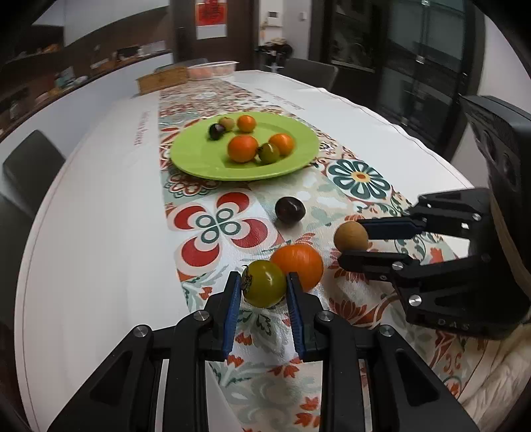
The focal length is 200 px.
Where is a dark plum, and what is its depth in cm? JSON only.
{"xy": [290, 208], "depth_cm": 18.4}
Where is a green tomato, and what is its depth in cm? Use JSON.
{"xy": [263, 282], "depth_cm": 11.1}
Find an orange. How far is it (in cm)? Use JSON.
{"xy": [300, 266], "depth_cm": 13.3}
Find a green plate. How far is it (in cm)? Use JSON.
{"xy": [199, 162], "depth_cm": 24.7}
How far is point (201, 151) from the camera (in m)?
0.276
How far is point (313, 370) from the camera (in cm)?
11.3
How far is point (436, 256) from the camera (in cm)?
17.0
